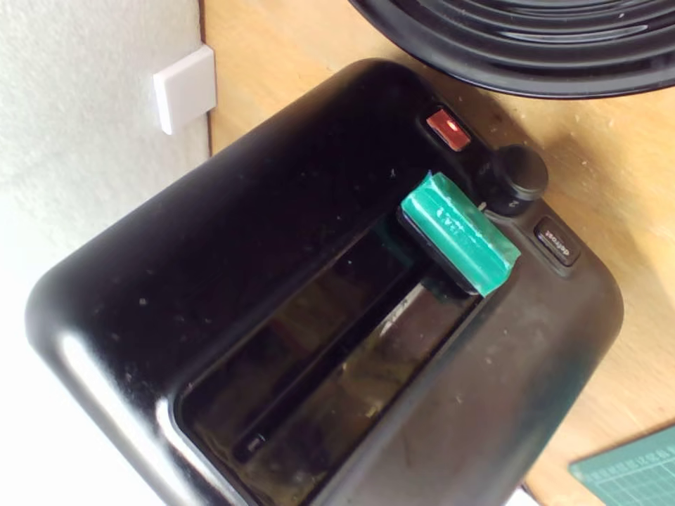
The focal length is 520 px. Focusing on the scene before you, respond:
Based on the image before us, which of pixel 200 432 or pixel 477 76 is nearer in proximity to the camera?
pixel 200 432

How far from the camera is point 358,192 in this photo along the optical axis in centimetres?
23.4

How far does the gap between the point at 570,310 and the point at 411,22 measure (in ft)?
0.529

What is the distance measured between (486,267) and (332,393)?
8.2 cm

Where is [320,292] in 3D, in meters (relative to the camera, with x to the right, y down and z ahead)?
(-0.007, 0.016, 0.210)

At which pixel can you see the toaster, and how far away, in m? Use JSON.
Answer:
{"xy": [266, 211], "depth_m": 0.217}

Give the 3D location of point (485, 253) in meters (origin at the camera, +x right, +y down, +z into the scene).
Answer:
(0.061, 0.000, 0.214)

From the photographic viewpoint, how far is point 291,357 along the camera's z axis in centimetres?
19.7

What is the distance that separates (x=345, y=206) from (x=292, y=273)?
4.1 centimetres

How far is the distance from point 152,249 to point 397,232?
102 mm

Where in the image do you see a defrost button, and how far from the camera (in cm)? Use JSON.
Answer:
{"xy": [556, 242], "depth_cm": 25.5}

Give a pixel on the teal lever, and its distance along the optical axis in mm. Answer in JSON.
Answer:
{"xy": [459, 234], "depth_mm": 216}

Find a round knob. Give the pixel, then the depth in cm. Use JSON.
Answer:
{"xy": [515, 176], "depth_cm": 24.2}

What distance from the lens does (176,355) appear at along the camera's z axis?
0.610ft

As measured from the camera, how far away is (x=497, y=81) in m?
0.256

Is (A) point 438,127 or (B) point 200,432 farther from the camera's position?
(A) point 438,127

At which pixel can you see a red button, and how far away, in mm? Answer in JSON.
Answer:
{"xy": [448, 128], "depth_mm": 261}

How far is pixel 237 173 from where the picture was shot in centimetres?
22.4

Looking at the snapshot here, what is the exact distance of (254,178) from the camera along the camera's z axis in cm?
22.4

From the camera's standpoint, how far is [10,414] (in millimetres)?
521

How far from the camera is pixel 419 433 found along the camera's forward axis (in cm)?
20.0
